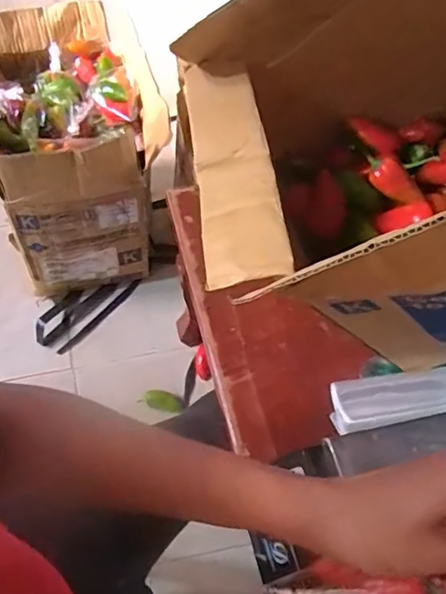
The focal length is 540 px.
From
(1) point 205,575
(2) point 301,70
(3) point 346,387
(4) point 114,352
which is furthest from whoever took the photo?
(4) point 114,352

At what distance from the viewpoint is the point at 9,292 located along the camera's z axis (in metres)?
1.171

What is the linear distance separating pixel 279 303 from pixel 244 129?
279 mm

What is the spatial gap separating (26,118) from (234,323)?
55.8cm

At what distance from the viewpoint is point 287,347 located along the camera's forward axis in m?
0.705

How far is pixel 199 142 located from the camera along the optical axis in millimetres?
528

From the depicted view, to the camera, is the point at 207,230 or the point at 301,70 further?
the point at 301,70

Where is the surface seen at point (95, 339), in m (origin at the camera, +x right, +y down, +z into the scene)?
(-0.289, 0.096, 1.173)

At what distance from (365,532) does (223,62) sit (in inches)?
17.33

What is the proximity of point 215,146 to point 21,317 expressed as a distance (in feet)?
2.613

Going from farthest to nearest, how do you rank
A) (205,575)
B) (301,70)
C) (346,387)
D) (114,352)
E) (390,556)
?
(114,352), (205,575), (346,387), (301,70), (390,556)

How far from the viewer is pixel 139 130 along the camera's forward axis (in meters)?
0.965

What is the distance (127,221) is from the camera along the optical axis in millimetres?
1030

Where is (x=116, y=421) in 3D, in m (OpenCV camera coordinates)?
(-0.072, 0.083, 0.350)

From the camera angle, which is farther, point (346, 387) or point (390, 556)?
point (346, 387)

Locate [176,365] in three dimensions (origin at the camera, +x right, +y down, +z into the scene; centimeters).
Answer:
(-10.6, 14.9, 116.1)

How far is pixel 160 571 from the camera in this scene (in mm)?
956

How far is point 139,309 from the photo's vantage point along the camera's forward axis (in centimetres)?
121.1

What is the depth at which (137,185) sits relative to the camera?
0.951m

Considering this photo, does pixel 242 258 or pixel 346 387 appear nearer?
pixel 242 258

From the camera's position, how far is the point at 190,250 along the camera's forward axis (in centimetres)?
77.6

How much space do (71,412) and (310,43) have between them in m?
0.427

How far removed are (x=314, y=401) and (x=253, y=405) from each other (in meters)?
0.074
